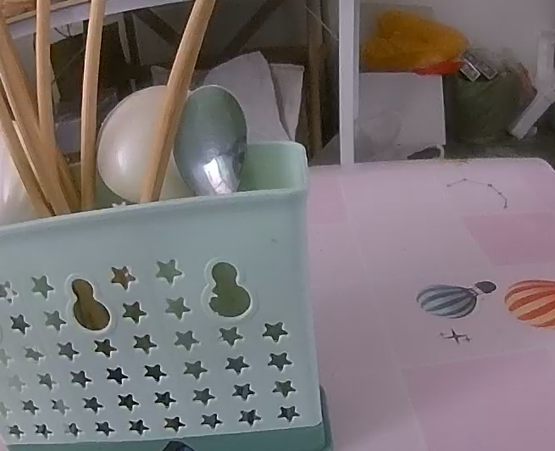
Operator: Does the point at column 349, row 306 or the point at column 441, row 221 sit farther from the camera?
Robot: The point at column 441, row 221.
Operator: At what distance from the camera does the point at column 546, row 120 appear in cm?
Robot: 215.8 centimetres.
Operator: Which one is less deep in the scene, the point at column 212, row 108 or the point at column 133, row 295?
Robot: The point at column 133, row 295.
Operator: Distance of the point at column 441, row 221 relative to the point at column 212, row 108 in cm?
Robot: 28.3 centimetres.
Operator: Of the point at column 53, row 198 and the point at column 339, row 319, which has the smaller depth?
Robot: The point at column 53, row 198.
